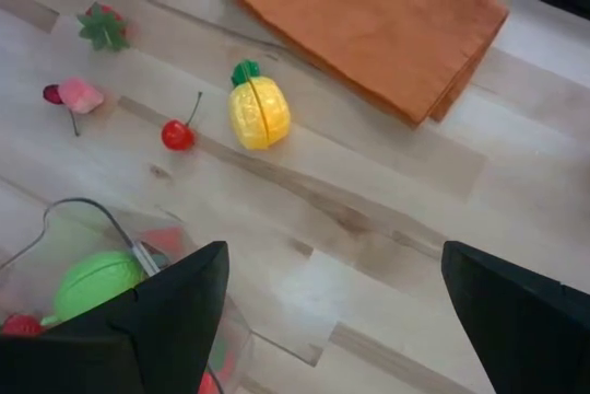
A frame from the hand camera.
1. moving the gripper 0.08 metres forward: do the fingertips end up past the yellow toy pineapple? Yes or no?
no
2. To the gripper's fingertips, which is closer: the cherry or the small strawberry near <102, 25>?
the cherry
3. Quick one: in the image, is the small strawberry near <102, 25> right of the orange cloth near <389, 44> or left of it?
left
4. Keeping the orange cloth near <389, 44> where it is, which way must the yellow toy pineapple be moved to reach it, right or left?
right
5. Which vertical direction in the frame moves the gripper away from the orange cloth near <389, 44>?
down
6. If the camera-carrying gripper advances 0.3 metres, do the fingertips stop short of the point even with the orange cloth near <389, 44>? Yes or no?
no
